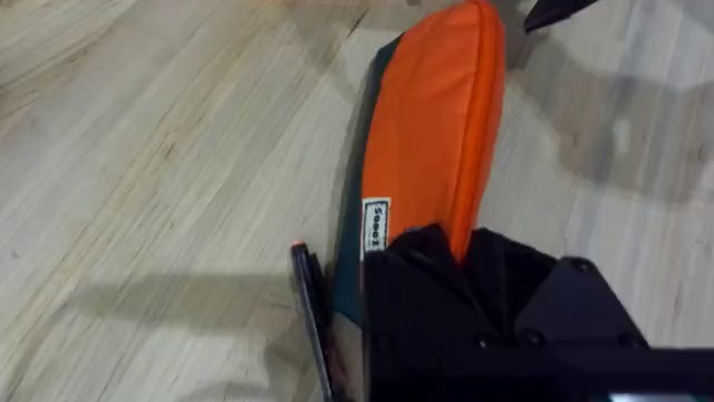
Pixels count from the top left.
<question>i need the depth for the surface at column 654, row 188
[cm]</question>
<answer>36.0 cm.</answer>
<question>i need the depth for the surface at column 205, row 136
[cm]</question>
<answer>27.3 cm.</answer>
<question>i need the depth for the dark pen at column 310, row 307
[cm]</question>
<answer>24.9 cm.</answer>
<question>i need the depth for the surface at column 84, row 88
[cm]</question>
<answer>26.3 cm.</answer>
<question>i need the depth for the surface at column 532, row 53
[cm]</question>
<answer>36.7 cm.</answer>
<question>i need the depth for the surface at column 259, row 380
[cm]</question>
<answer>24.2 cm.</answer>
